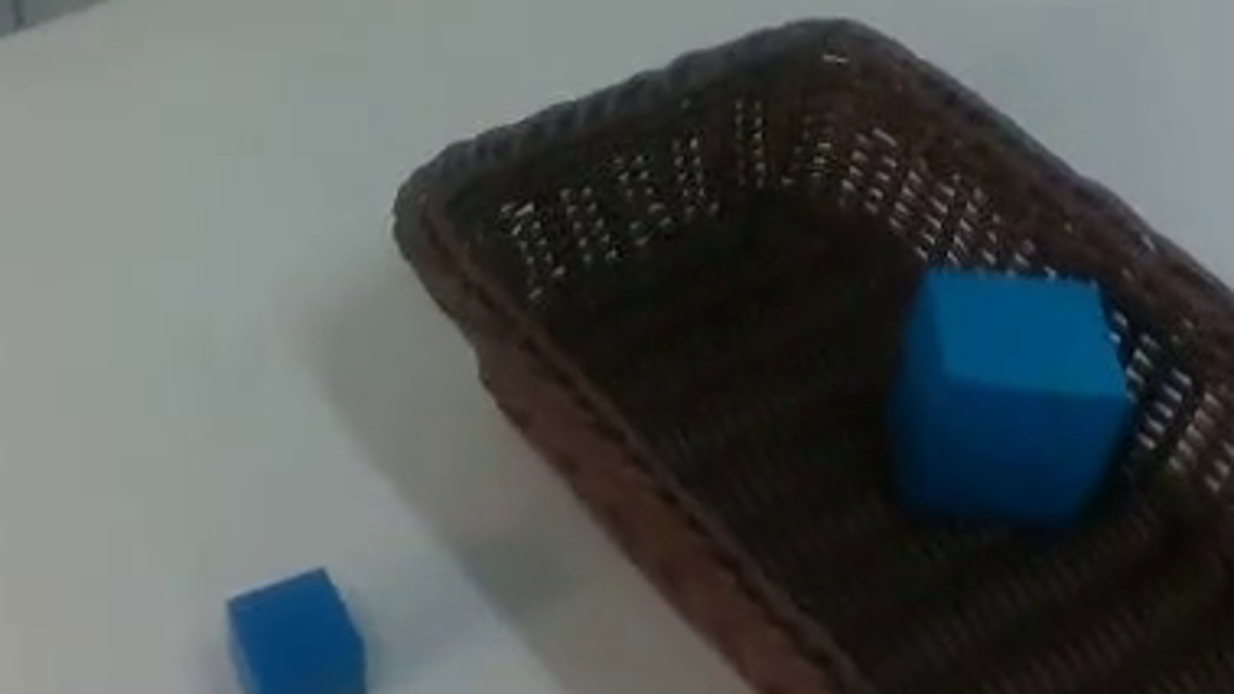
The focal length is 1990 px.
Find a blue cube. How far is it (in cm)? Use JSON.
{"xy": [1010, 402], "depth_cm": 54.0}
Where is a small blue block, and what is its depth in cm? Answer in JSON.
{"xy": [294, 636], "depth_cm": 51.8}
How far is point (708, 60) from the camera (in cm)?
62.8
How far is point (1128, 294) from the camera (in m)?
0.58
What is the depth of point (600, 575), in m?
0.57
